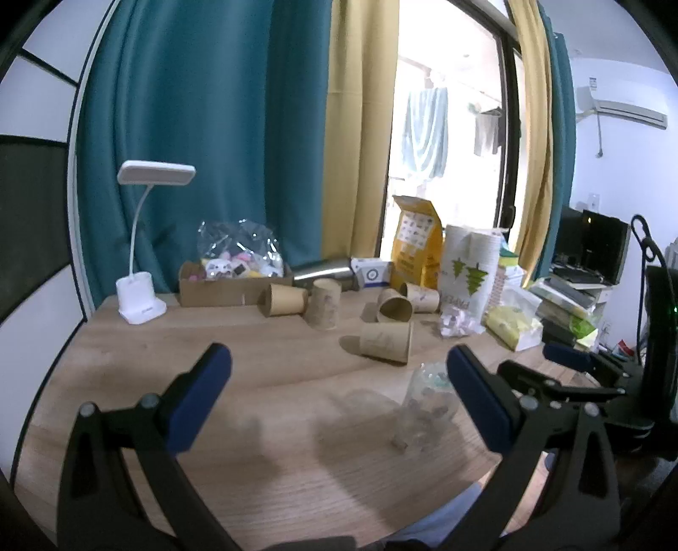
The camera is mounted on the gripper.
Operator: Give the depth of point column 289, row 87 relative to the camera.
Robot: 47.7 centimeters.
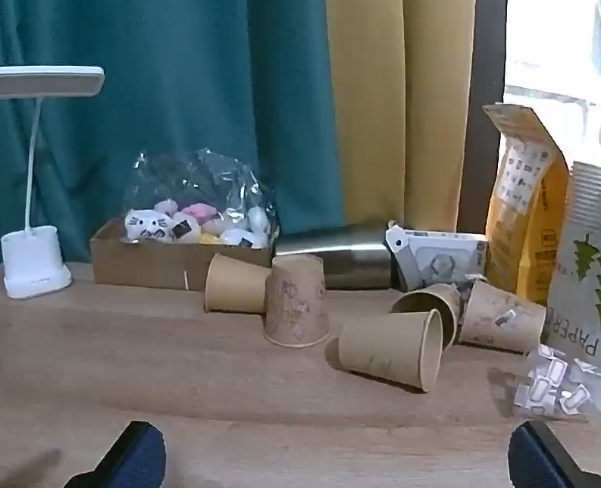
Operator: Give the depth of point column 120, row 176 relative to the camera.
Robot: 69.6 centimeters.
